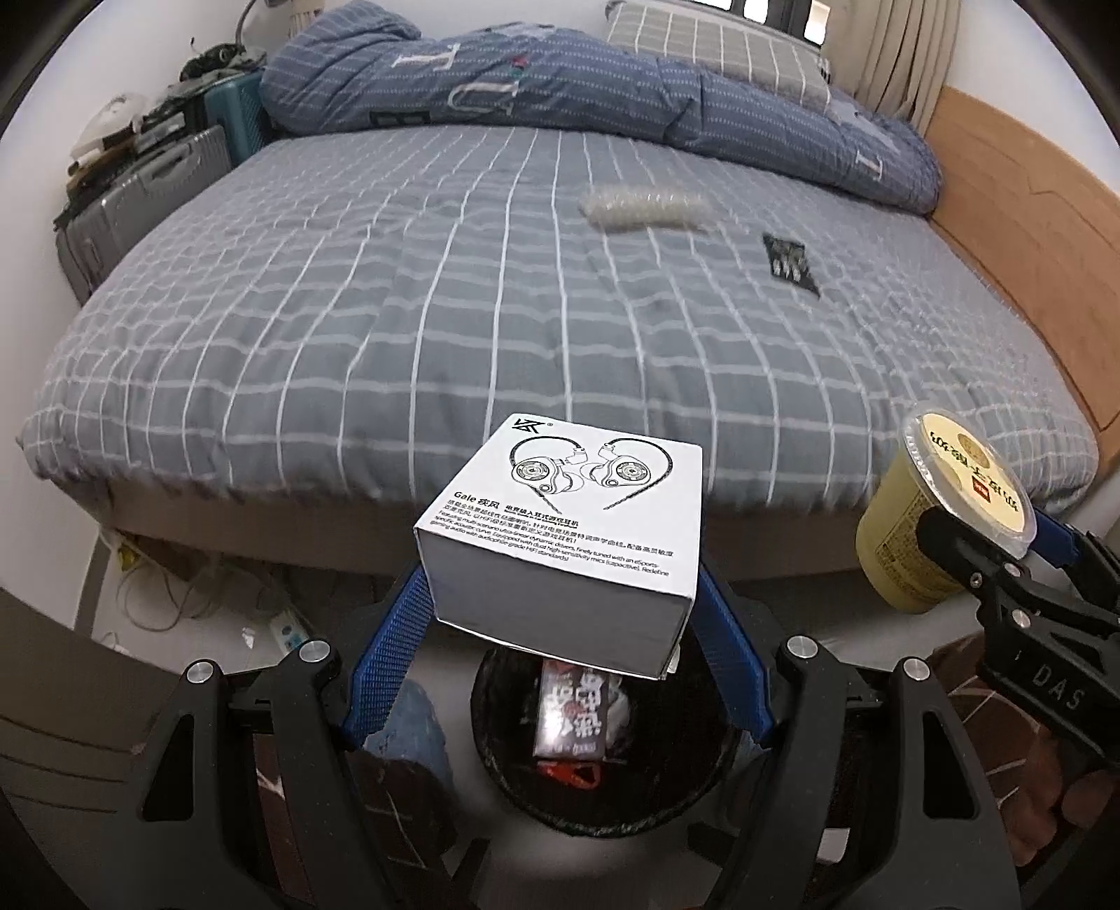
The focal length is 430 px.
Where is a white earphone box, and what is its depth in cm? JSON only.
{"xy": [560, 540], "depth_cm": 10.2}
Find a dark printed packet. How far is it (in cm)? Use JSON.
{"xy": [573, 710], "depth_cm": 49.4}
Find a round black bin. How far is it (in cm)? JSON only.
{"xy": [682, 759], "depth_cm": 39.2}
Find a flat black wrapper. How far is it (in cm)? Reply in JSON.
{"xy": [790, 263], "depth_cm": 40.4}
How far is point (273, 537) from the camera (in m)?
0.378
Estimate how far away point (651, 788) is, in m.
0.377
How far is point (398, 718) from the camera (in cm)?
51.9
